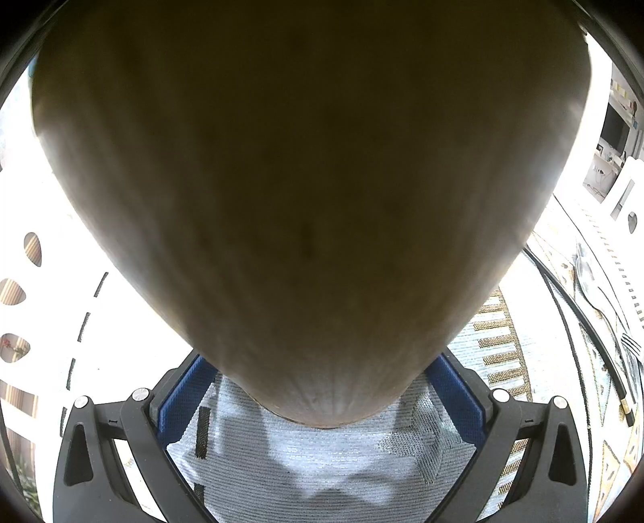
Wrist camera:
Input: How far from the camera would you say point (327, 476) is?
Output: Around 7.8 cm.
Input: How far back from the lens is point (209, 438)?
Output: Approximately 8.9 cm.
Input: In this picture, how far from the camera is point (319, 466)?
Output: Maybe 8.2 cm.
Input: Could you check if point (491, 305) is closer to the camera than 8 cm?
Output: no
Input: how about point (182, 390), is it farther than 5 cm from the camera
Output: yes
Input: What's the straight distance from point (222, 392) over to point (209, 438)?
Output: Roughly 2.6 cm.
